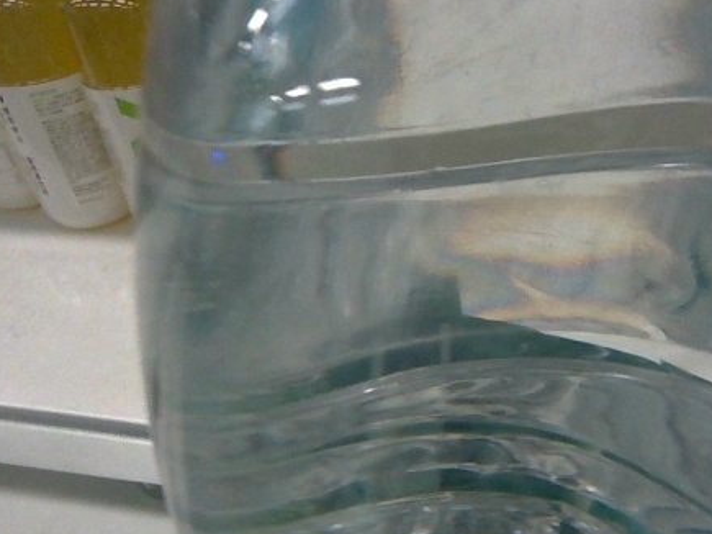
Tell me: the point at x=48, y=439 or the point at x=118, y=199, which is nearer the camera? the point at x=48, y=439
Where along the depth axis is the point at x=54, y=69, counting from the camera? 39.2 cm
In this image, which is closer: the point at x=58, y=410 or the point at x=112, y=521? the point at x=58, y=410
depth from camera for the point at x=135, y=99 37.3 cm
